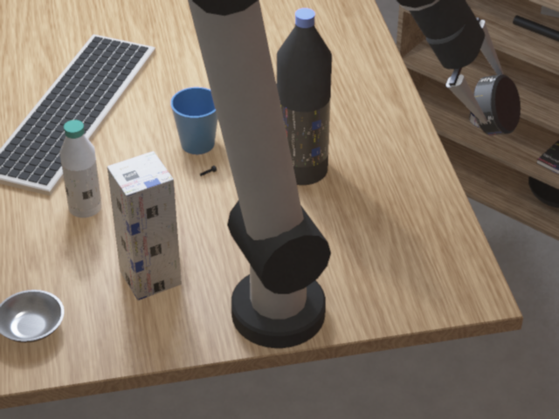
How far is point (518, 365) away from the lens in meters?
2.986

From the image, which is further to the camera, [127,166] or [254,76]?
[127,166]

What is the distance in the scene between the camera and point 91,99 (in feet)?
7.210

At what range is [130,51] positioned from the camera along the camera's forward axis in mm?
2307

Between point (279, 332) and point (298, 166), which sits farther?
point (298, 166)

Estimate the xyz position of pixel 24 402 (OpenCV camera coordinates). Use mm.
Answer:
(-361, 274, 1744)

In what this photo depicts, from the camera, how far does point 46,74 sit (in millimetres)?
2282

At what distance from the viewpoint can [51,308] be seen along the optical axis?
1.830 m

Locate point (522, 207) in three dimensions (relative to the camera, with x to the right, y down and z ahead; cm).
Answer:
(66.9, -0.6, 338.5)

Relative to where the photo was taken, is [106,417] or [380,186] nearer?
[380,186]

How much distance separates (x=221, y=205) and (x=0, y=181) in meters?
0.373

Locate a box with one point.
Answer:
(145, 224)

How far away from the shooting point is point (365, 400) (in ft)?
9.534

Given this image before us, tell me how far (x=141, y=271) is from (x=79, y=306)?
115mm

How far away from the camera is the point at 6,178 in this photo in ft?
6.708

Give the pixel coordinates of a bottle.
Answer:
[79, 172]

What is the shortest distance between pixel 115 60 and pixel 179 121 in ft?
0.956

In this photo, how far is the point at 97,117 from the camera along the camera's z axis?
7.101 ft

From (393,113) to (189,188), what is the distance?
1.336 feet
